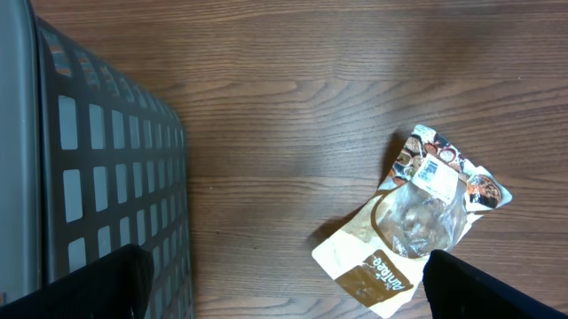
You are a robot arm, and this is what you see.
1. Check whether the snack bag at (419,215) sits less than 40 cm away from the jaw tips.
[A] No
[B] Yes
[B]
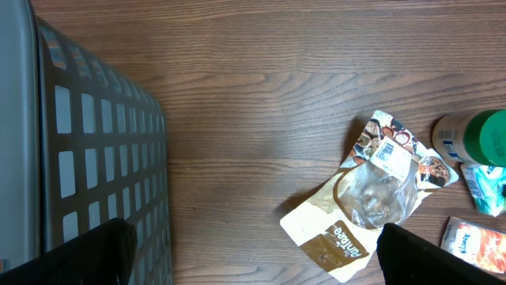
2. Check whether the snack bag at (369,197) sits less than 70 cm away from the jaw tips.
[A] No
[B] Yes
[B]
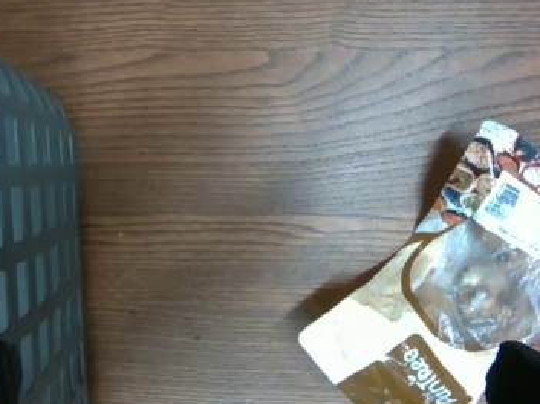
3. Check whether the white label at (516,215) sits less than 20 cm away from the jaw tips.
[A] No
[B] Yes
[A]
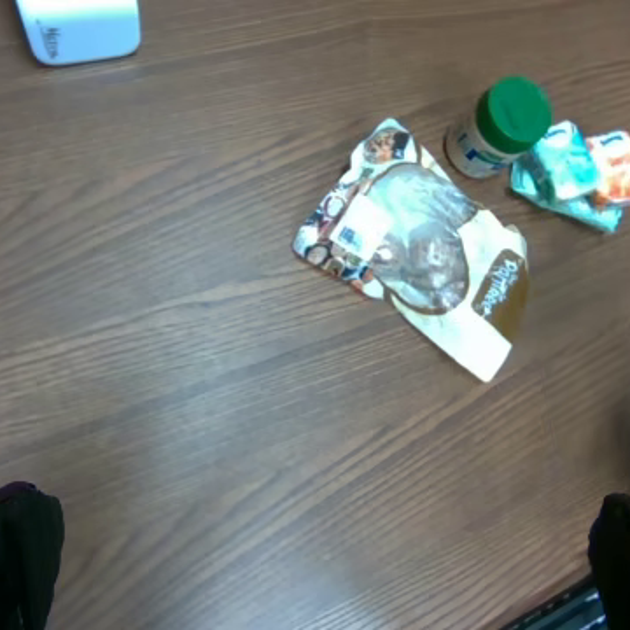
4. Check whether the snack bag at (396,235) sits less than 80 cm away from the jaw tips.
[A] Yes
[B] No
[A]
